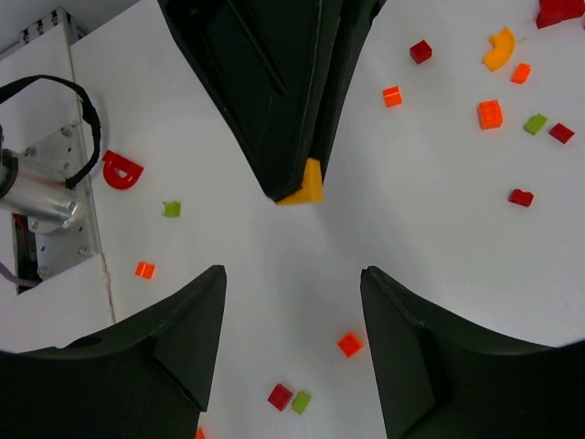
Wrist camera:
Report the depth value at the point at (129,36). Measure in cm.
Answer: 51.3 centimeters
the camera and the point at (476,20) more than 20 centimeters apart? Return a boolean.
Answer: true
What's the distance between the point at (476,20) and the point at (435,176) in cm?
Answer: 17.1 centimeters
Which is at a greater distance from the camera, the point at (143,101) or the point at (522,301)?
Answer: the point at (143,101)
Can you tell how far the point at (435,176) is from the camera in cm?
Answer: 33.1 centimeters
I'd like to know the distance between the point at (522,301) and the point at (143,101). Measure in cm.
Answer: 48.0 centimeters
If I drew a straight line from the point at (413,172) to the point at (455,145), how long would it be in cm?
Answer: 4.5 centimeters
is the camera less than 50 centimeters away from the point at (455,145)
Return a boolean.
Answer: true
